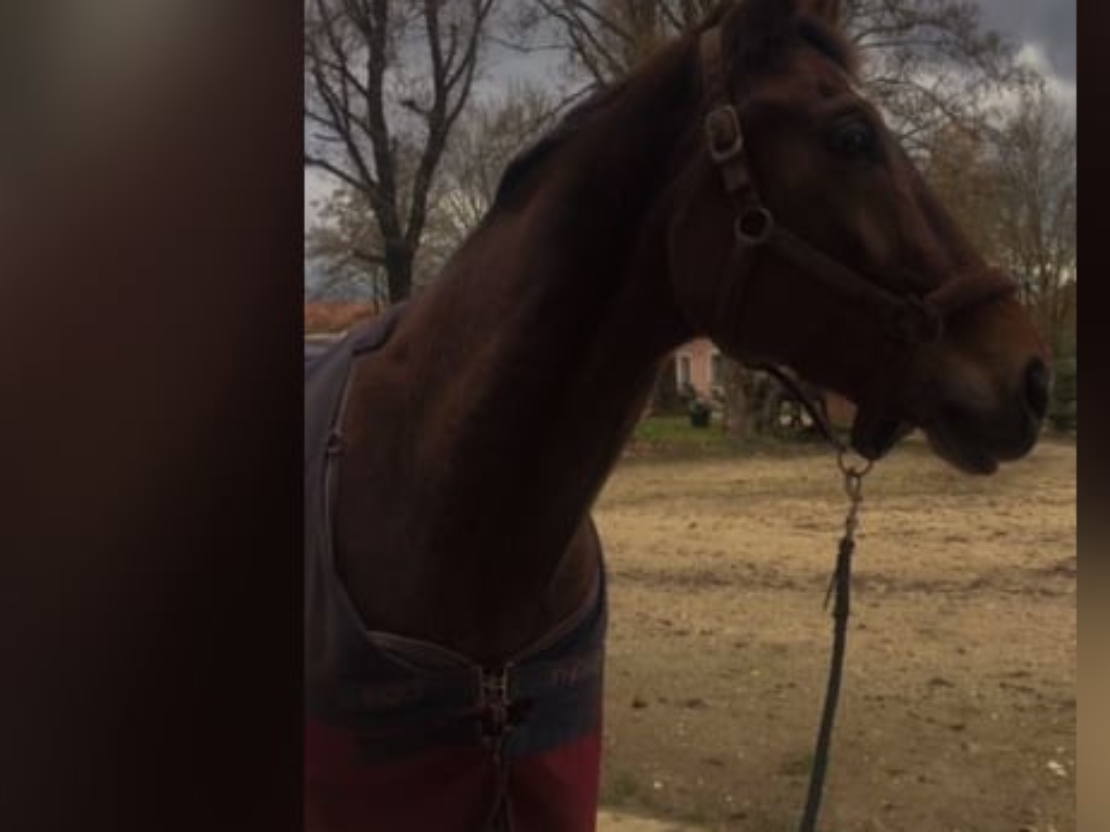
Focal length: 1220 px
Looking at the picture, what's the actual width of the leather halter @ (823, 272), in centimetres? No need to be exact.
32 centimetres.
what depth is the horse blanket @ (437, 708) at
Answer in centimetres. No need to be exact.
156 centimetres.
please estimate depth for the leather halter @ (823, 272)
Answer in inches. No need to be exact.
56 inches.
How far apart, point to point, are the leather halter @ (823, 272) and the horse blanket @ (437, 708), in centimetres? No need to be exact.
74 centimetres.
